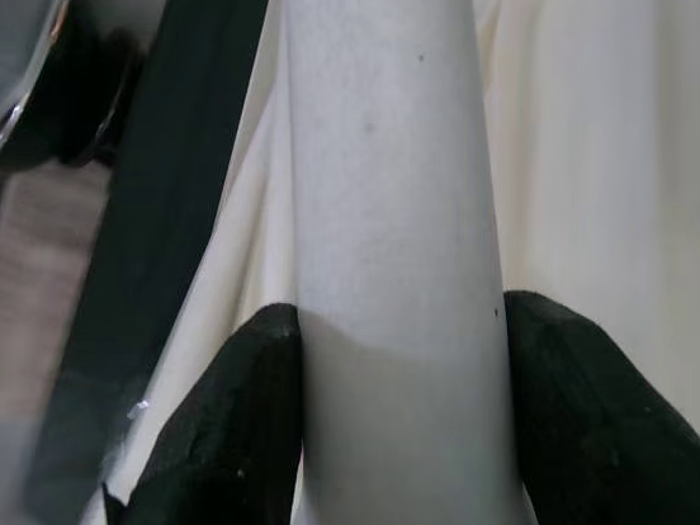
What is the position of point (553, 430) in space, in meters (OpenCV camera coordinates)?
(0.027, 0.023, 0.069)

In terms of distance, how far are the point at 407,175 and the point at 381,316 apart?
22mm

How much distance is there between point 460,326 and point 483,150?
32 mm

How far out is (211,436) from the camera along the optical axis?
0.207 feet

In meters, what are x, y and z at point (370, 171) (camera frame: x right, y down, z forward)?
(0.003, -0.014, 0.081)

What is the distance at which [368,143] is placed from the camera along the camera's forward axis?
0.08m

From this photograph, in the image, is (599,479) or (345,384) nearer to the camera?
(599,479)

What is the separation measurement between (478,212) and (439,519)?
46mm

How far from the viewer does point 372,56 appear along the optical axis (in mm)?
84

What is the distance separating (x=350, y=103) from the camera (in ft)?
0.28

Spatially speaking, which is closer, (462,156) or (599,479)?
(599,479)

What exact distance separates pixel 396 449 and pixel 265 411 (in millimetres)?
20

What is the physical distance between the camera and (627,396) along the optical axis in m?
0.06

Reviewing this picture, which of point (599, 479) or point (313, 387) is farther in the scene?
point (313, 387)

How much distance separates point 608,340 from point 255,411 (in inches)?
1.91

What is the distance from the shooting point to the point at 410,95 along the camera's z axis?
0.273 feet

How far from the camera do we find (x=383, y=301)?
0.08 metres

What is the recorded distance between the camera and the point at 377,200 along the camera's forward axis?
8.0 centimetres

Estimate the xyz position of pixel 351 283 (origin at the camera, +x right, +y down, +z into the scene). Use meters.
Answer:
(0.000, 0.003, 0.081)

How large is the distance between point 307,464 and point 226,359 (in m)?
0.02

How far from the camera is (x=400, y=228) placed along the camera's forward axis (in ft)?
0.26
